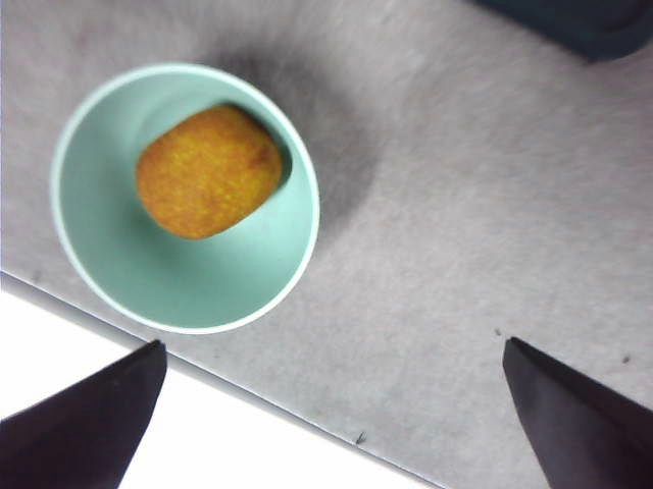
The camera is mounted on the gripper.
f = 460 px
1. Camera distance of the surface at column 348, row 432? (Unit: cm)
Approx. 28.7 centimeters.
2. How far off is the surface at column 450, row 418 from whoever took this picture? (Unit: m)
Approx. 0.279 meters.
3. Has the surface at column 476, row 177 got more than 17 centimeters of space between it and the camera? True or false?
True.
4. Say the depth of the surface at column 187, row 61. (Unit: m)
Approx. 0.247 meters.
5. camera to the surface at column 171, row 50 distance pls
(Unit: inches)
Approx. 9.7 inches.
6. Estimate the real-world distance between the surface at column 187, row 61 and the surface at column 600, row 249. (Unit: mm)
Approx. 244 millimeters.
